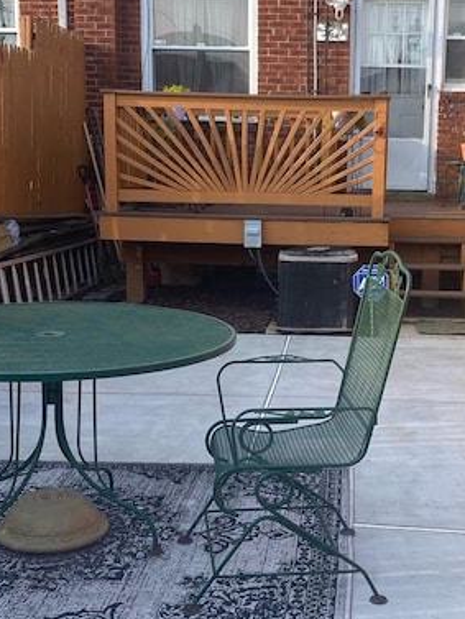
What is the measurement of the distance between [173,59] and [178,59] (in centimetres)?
5

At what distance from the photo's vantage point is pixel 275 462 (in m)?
3.56

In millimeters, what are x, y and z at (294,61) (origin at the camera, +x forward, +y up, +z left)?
(10862, 2580, -661)

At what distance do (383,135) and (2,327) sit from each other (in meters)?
4.96

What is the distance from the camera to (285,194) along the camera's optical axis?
28.3 feet

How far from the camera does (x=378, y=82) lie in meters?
10.9

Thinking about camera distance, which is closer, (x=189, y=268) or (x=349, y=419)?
(x=349, y=419)

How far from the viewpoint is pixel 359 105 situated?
8.47 meters

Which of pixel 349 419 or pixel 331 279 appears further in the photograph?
pixel 331 279

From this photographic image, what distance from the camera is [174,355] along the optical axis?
3.61 m

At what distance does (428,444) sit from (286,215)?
4023 millimetres

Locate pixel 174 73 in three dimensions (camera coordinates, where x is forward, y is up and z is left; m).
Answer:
(11.23, 2.52, 0.60)

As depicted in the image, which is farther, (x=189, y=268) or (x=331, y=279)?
(x=189, y=268)

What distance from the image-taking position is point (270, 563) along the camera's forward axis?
148 inches

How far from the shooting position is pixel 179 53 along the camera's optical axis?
36.6 ft

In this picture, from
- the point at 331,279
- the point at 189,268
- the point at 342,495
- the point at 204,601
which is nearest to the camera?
the point at 204,601

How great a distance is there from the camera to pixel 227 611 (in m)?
3.40

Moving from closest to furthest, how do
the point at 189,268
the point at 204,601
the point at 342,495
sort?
1. the point at 204,601
2. the point at 342,495
3. the point at 189,268

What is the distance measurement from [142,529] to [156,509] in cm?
22

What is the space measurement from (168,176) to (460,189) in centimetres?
327

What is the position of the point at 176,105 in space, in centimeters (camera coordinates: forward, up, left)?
(868, 168, 45)

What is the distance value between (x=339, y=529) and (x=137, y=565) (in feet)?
2.69

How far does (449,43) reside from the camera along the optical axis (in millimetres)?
10757
